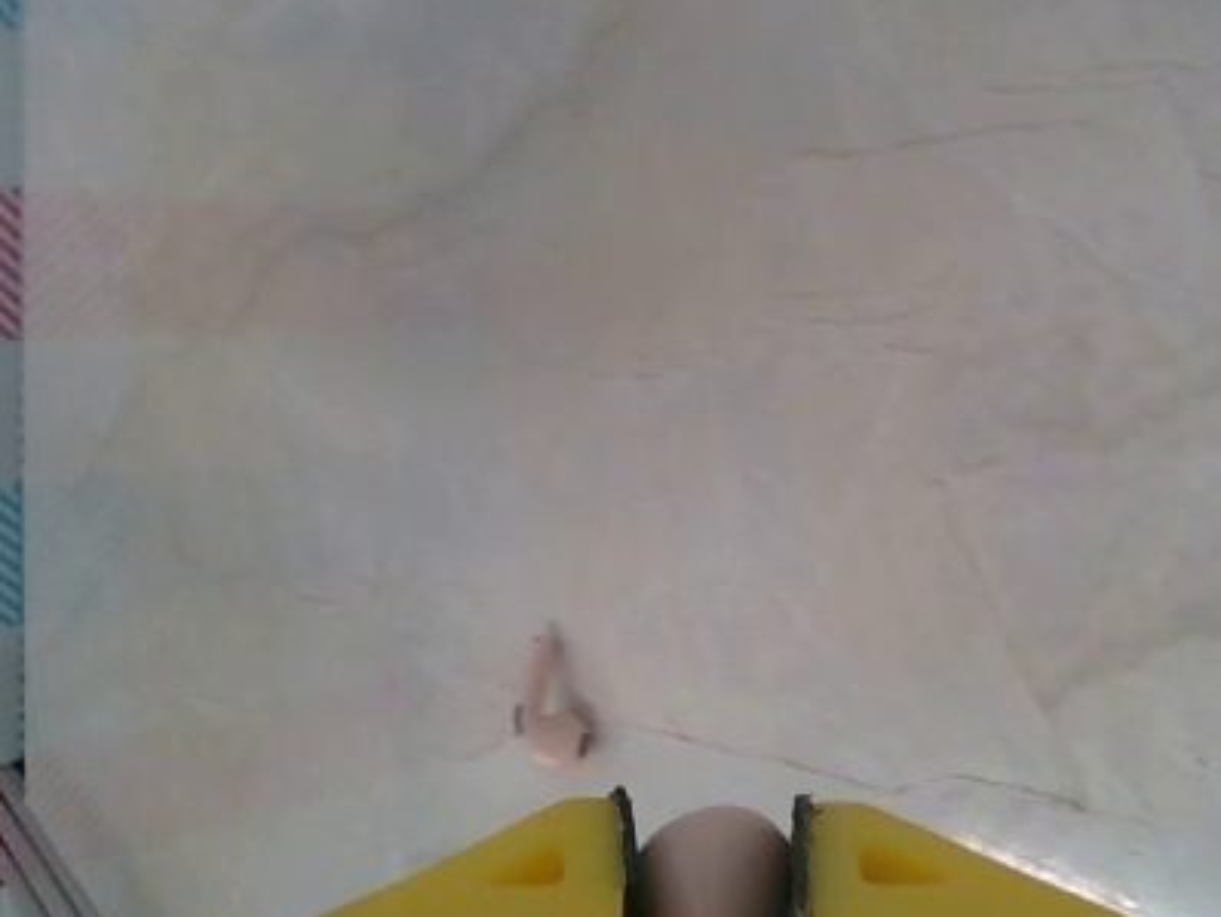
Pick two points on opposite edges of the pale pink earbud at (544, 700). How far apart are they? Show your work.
Actual span ≈ 2.8 cm
Edge pixels: (529, 660), (569, 766)
Span in pixels = √((569 - 529)² + (766 - 660)²) = 113 px
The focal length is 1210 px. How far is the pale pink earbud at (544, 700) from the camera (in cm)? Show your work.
Depth = focal length · actual span / span in pixels = 1210 · 2.8 / 113 = 30.0 cm
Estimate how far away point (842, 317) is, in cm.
22.8
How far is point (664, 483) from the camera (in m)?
0.269
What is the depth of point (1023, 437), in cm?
20.1
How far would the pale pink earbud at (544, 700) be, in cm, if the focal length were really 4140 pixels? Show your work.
Depth = focal length · actual span / span in pixels = 4140 · 2.8 / 113 = 102.6 cm
